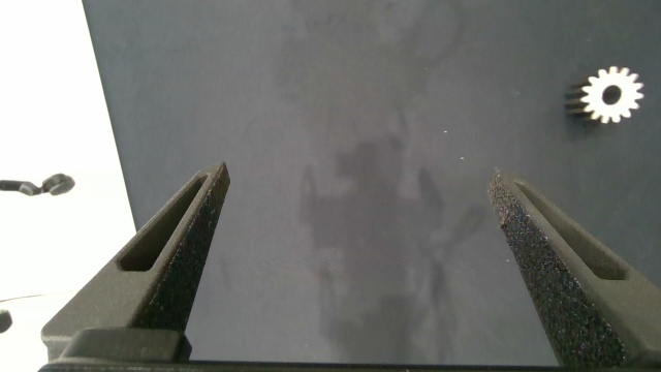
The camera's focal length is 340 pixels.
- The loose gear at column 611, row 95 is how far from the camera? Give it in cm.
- Close to 26.7cm.
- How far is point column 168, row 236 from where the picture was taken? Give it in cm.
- The camera is 9.2cm from point column 168, row 236.
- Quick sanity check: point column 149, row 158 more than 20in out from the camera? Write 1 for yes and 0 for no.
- 0
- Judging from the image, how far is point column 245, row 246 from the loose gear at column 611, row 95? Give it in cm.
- The distance is about 34.9cm.
